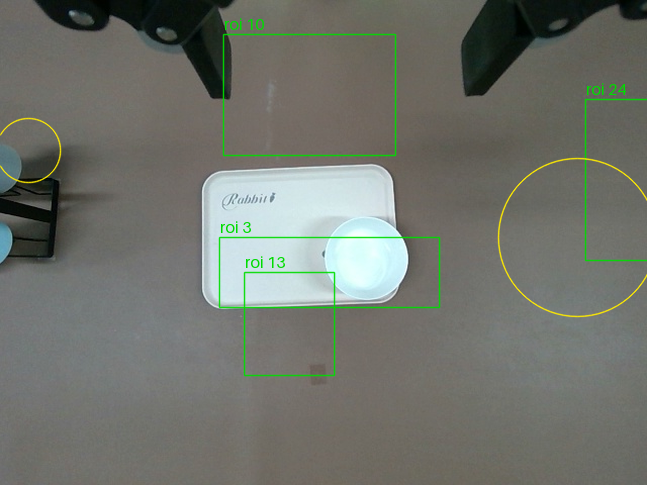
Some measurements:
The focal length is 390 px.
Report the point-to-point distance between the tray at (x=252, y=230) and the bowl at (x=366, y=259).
0.185m
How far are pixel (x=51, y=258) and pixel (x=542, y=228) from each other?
0.787m
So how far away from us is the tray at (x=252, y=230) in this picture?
0.623m
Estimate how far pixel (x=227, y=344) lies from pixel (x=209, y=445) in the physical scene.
0.152m
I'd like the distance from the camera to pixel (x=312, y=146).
0.639m
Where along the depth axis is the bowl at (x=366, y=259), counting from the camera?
0.597m
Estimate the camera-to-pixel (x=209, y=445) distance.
0.586m
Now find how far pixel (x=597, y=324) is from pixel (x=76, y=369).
0.809m
